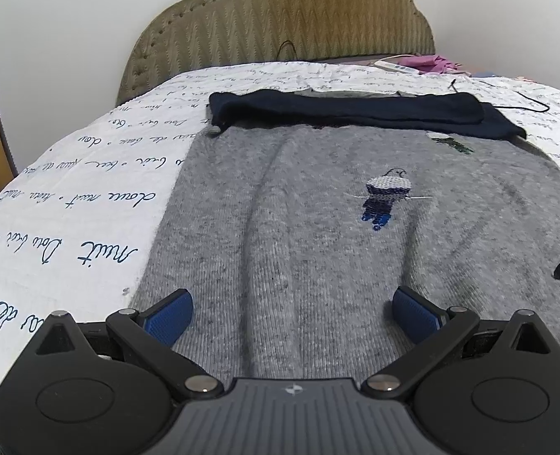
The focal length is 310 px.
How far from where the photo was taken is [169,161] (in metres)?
0.288

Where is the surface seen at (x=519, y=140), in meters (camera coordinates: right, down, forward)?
(0.311, -0.111, 0.305)

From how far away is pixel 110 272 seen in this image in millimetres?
166

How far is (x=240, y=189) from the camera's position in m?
0.230

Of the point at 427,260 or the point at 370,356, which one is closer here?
the point at 370,356

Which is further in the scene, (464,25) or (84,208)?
(464,25)

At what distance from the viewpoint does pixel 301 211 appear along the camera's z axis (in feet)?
0.671

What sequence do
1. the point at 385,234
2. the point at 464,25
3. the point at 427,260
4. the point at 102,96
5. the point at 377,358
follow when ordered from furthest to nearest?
1. the point at 464,25
2. the point at 102,96
3. the point at 385,234
4. the point at 427,260
5. the point at 377,358

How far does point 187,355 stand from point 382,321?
8.6 cm

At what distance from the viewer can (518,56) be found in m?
1.391

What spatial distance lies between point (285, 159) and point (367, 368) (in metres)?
0.176

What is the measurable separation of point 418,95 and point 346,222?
41.5cm

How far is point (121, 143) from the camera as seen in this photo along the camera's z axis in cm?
34.2

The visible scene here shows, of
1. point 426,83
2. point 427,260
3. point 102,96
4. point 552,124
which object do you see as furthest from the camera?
point 102,96

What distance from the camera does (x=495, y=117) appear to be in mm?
360

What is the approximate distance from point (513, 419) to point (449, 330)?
0.127 ft

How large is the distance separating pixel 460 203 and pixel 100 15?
1.051m

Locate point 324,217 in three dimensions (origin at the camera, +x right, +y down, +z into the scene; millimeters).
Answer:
(29, -7, 200)

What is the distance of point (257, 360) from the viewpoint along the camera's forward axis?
11.2cm

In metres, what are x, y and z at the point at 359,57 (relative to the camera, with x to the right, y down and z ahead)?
(0.406, -0.875, 1.400)

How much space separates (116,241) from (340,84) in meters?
0.525

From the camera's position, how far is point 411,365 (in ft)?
0.209

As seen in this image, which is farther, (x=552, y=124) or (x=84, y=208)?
(x=552, y=124)
